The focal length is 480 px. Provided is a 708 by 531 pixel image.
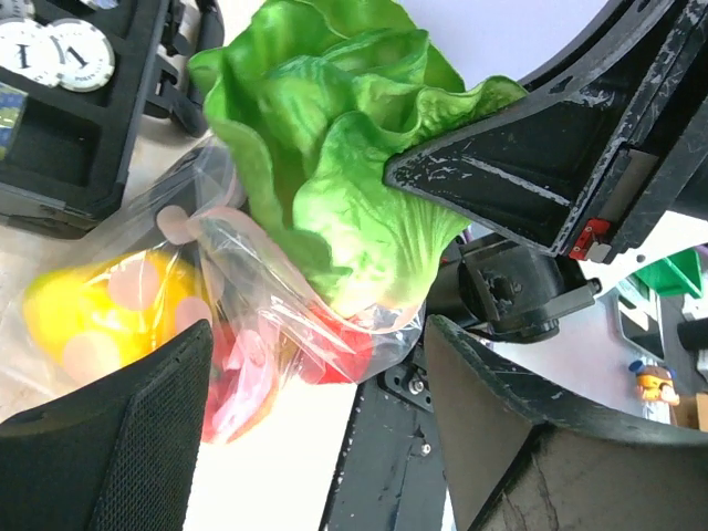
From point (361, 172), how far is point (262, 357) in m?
0.104

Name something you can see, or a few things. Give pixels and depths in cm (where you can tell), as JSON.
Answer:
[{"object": "clear zip-top bag", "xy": [276, 299]}, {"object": "green lettuce", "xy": [332, 145], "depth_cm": 18.8}, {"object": "yellow fruit", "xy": [105, 315], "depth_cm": 20.8}]

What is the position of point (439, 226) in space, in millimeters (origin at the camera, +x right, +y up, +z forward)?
(40, 19, 230)

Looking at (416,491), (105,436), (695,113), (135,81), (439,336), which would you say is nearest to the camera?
(105,436)

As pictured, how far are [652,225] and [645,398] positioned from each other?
0.641 m

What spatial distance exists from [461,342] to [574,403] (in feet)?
0.126

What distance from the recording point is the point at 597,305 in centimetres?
72.2

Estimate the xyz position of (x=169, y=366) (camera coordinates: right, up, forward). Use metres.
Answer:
(-0.040, -0.022, 0.101)

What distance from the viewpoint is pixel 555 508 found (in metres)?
0.068

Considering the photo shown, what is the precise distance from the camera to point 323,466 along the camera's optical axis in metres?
0.356

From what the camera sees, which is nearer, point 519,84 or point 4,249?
point 519,84

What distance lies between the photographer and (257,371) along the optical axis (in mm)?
236

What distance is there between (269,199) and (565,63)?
0.130m

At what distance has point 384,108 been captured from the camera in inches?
7.56

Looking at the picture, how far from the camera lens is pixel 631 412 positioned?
2.274 feet

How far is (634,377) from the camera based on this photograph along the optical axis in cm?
73.1

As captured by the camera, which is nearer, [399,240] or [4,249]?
[399,240]

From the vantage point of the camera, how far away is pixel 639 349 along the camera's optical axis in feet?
2.462
